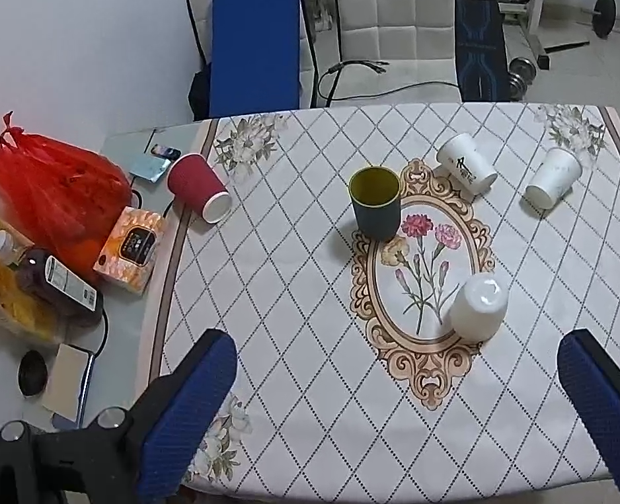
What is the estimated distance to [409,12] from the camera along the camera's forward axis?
1163 mm

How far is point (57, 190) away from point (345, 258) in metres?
0.535

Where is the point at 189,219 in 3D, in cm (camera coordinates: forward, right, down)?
(74.2, -22.9, -5.6)

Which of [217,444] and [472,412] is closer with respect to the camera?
[472,412]

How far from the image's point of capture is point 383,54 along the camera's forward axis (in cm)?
130.7

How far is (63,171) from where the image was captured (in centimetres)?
63.3

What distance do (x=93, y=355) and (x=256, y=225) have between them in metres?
0.391

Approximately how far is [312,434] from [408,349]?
0.180 m

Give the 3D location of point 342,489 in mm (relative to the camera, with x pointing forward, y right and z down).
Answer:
(471, 27, 314)

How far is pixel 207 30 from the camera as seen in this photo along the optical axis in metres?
1.281

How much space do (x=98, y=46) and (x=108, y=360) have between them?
73.4 centimetres

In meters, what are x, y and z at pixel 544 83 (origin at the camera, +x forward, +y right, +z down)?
(1.713, 1.191, -0.873)

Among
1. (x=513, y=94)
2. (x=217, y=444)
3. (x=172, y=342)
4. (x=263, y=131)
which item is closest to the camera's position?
(x=217, y=444)

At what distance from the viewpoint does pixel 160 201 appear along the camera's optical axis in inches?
30.93

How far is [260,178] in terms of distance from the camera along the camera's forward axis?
752 mm

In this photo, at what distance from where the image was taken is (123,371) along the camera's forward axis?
0.623 metres

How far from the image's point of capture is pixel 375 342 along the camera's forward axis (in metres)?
0.561

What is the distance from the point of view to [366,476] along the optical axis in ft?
1.551

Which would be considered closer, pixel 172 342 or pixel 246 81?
pixel 172 342

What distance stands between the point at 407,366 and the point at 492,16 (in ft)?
6.565

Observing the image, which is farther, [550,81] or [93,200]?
[550,81]

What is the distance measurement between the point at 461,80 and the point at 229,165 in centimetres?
131.4

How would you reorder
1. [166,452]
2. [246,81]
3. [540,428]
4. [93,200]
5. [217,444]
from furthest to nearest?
[246,81] → [93,200] → [217,444] → [540,428] → [166,452]
